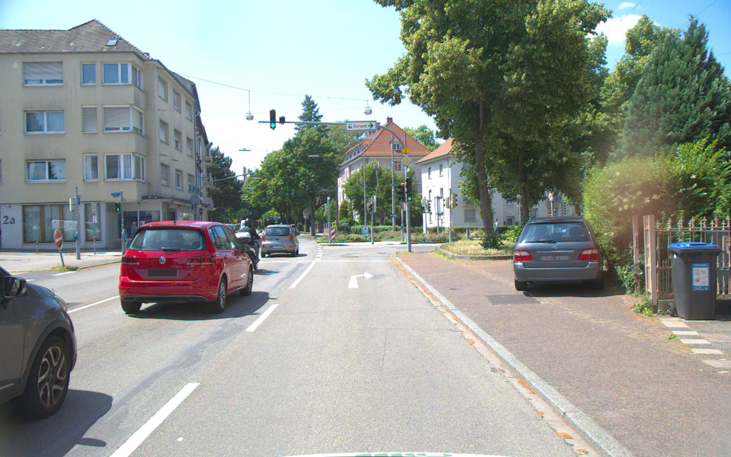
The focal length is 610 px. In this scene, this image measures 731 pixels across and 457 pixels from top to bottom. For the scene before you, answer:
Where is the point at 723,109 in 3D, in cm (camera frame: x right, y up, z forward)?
(849, 264, 1481)

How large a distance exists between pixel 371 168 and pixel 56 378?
74.2m

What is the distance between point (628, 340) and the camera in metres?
7.55

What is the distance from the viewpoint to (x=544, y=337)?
26.4 ft

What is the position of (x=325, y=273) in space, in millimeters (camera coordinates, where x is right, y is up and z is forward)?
(-1453, -1470, 19466)

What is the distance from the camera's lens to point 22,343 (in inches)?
175

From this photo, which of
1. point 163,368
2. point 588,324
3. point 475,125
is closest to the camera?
point 163,368

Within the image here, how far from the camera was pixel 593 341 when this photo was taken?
7721mm

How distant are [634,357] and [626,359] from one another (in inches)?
5.9

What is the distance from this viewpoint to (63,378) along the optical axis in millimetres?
5228

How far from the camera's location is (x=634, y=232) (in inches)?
470

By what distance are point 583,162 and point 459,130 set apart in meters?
7.82

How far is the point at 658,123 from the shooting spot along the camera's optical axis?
15.5 m

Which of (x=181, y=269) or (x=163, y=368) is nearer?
(x=163, y=368)

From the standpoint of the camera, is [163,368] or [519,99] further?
[519,99]

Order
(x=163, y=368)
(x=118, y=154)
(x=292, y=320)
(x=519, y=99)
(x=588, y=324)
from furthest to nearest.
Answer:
(x=118, y=154)
(x=519, y=99)
(x=292, y=320)
(x=588, y=324)
(x=163, y=368)

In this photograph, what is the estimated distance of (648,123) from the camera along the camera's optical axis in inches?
623

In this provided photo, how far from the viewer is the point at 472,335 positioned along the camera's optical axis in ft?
28.5

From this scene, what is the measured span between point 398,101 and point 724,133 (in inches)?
493

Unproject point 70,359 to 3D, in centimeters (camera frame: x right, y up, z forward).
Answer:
(-258, -110, 527)

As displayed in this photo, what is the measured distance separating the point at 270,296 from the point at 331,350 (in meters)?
5.93

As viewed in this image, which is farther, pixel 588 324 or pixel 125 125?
pixel 125 125

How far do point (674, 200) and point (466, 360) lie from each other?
265 inches
